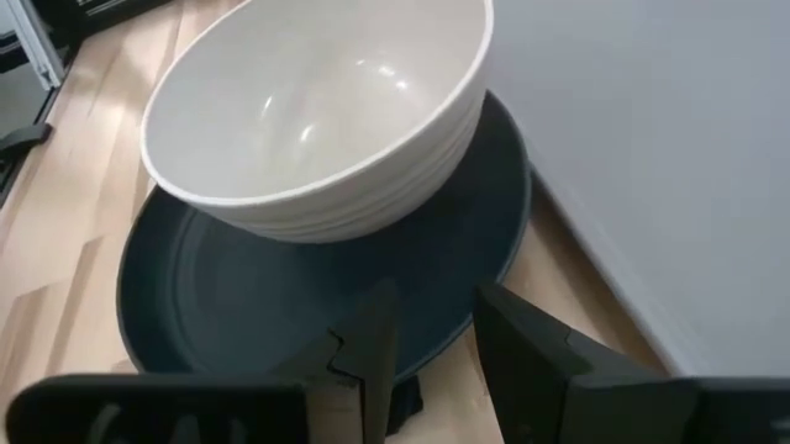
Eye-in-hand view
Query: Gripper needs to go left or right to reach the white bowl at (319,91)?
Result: left
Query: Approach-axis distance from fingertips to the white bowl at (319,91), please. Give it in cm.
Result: 13.8
